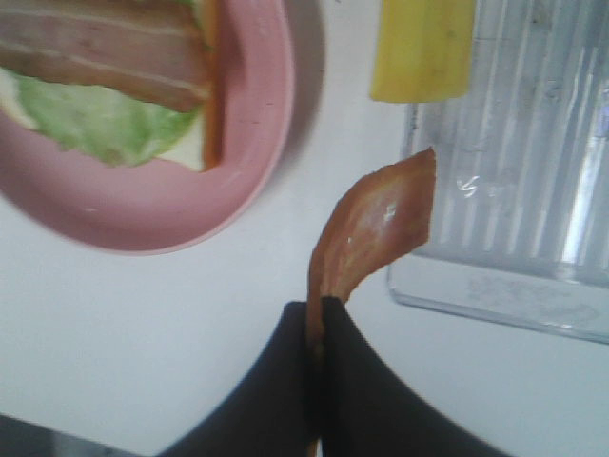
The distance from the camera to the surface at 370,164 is 0.257m.
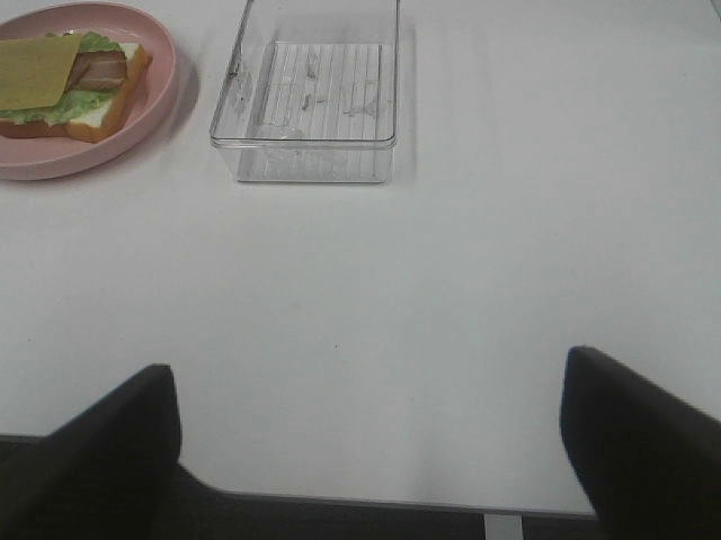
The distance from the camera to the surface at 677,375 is 0.337m.
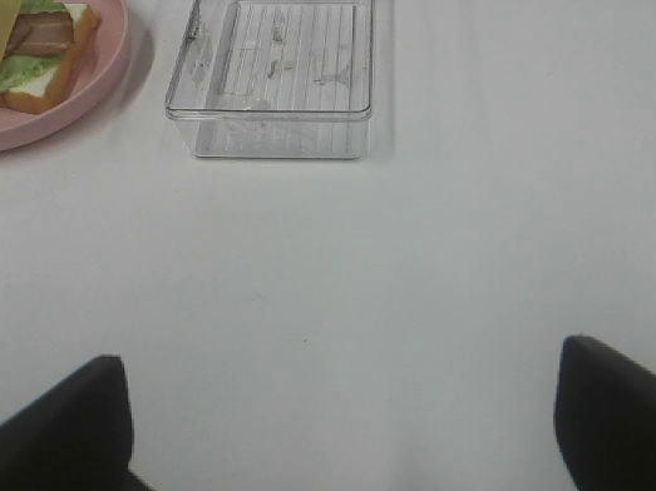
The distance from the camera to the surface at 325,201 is 0.410m.
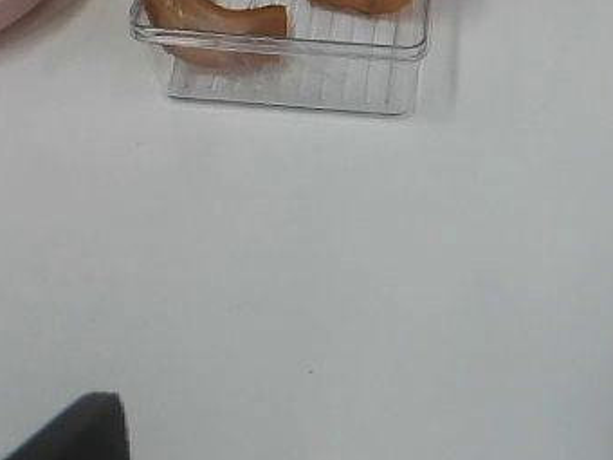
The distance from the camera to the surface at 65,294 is 0.381m.
